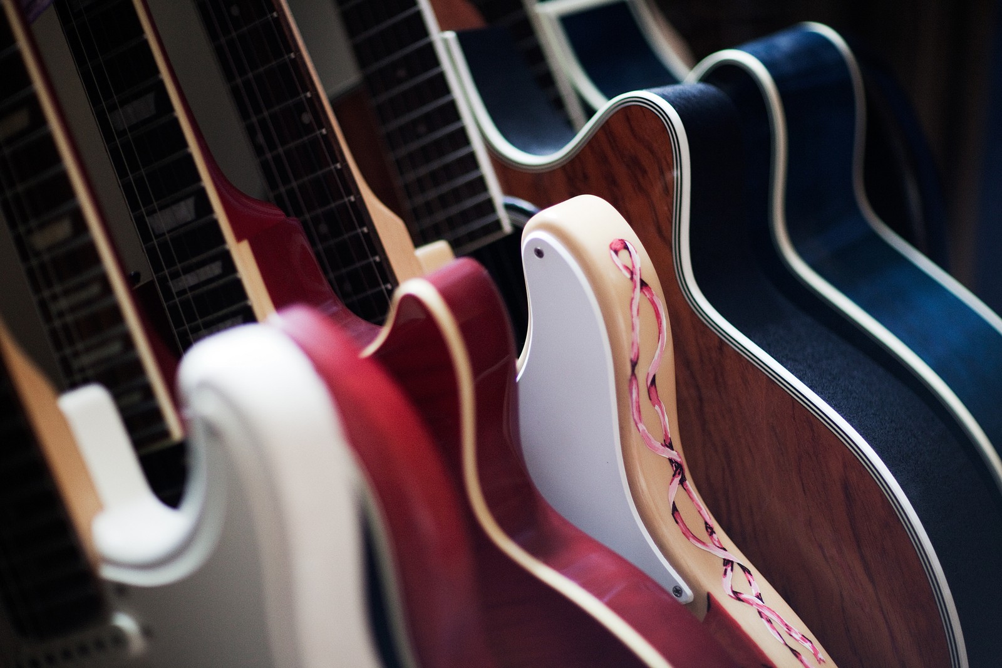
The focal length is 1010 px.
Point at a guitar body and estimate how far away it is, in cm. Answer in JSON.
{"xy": [751, 392], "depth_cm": 52.2}
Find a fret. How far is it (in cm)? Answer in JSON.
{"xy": [429, 140], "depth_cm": 56.6}
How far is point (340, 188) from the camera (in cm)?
47.1
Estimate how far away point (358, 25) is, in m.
0.552
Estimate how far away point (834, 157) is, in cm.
64.3
